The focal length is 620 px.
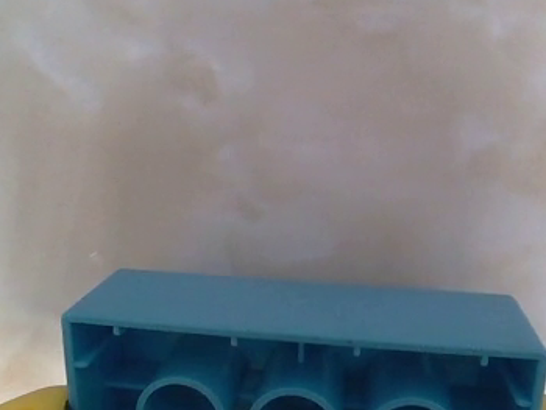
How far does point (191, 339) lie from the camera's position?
0.299 ft

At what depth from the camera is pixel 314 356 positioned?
0.087 metres

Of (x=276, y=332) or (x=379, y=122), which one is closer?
(x=276, y=332)

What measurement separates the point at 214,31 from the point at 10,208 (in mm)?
50

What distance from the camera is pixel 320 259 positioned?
0.364 ft

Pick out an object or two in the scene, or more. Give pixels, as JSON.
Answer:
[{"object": "blue brick", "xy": [303, 409]}]

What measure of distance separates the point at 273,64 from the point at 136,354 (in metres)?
0.052

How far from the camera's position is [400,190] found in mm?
107

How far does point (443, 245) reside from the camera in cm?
10.8

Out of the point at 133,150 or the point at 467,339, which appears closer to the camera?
the point at 467,339

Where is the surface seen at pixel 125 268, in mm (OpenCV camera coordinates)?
(-25, 11, 106)

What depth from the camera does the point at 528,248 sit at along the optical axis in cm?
10.7

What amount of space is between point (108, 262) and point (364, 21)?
0.207ft

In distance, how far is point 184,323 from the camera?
83 mm

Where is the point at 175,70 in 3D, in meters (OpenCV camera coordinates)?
(-0.017, -0.023, 0.106)

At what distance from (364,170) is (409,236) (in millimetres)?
14

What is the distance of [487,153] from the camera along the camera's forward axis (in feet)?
0.342
